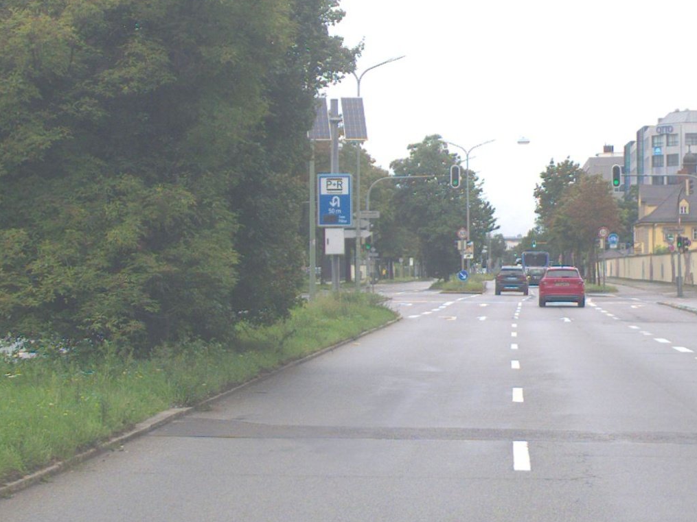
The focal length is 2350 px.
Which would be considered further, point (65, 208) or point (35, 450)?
point (65, 208)

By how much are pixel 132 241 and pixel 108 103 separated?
3.79 m

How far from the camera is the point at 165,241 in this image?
2589 centimetres

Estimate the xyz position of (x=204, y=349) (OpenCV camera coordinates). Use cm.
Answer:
(-177, 109, 2897)

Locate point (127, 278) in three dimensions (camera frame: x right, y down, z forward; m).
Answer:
(-2.35, 0.18, 24.99)

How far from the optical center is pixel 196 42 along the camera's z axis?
26.2 m

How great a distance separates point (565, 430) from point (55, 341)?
241 inches

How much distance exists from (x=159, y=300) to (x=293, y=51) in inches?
175

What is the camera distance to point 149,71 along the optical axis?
85.7 ft

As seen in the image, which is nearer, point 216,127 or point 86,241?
point 86,241

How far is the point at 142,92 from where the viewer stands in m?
25.6

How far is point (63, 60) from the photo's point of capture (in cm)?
2538

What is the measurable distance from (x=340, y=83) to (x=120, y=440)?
15473 mm

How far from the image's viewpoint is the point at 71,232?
2557cm

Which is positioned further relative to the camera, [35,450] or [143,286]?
[143,286]

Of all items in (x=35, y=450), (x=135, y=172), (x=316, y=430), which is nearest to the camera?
(x=35, y=450)

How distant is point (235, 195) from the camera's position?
2674 centimetres

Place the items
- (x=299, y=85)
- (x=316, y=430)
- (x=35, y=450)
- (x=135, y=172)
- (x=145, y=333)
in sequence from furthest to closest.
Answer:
(x=299, y=85), (x=135, y=172), (x=145, y=333), (x=316, y=430), (x=35, y=450)

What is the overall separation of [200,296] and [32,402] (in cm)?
872

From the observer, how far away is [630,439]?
21.1 m

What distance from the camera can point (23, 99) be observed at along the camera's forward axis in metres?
25.5

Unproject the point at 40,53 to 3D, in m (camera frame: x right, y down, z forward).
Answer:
(-3.29, -2.21, 25.20)

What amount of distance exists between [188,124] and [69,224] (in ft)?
7.01
